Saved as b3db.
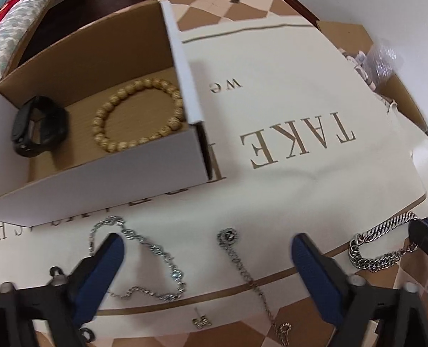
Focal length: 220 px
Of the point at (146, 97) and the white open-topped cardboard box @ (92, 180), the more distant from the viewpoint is the point at (146, 97).
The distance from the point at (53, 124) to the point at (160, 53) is 11.8 cm.
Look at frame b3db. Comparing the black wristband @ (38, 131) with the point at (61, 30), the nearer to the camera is the black wristband @ (38, 131).
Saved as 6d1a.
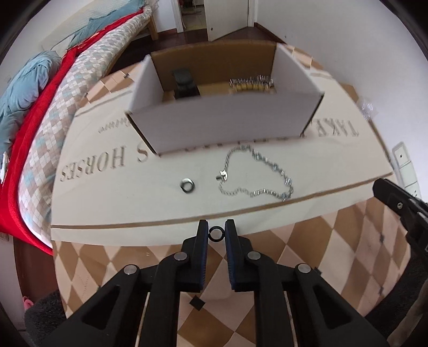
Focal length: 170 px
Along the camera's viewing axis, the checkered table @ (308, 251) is 13.4 cm out.
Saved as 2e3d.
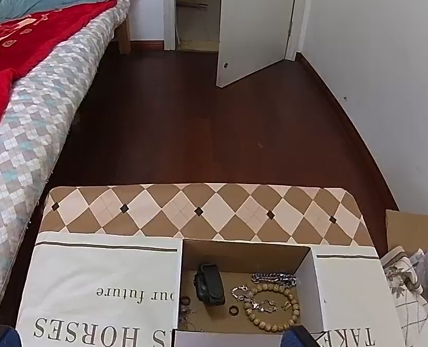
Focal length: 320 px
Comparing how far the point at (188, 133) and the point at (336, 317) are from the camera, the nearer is the point at (336, 317).
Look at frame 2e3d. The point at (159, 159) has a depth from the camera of 128.4 cm.
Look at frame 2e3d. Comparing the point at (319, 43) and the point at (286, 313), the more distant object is the point at (319, 43).
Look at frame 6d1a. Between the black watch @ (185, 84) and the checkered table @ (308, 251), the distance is 21.3 cm.
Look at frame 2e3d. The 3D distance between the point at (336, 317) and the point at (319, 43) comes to 189.5 cm.
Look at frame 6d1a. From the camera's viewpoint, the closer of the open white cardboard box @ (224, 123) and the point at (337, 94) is the open white cardboard box @ (224, 123).
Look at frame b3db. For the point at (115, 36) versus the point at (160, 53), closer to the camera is the point at (115, 36).
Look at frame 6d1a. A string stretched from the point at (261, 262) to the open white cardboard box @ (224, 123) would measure 12.2 cm.
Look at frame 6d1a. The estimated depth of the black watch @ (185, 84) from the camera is 14.9 cm.
